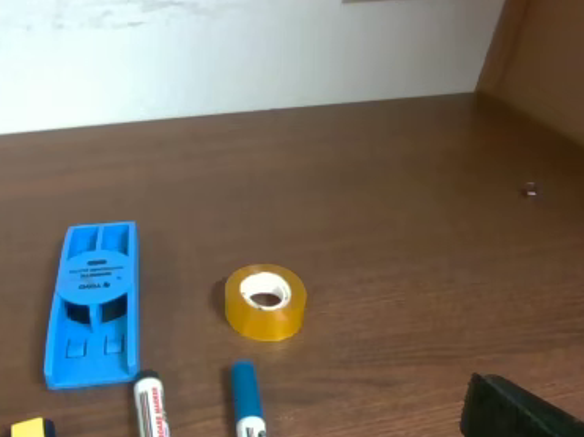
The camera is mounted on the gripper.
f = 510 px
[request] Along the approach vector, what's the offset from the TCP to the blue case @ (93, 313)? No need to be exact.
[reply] 19 cm.
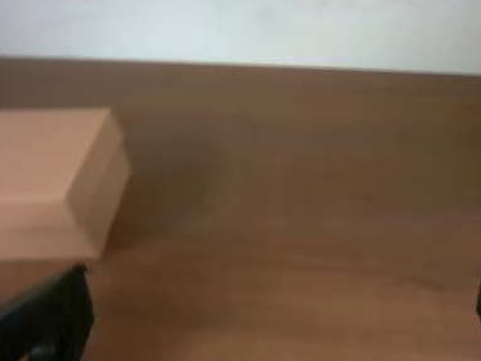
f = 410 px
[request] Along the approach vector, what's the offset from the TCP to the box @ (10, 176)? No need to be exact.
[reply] 25 cm.
